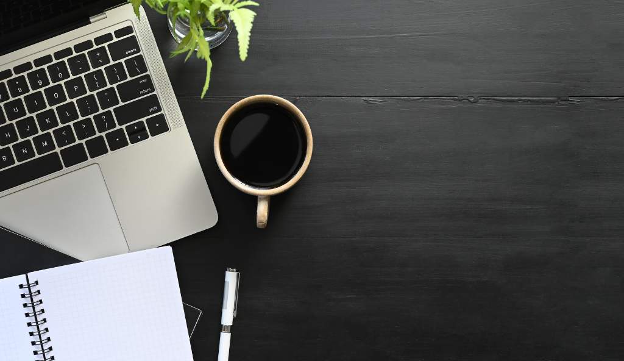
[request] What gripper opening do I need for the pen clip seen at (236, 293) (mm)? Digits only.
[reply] 3
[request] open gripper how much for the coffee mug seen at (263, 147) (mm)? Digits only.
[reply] 85
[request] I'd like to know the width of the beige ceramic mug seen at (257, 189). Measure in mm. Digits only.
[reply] 82
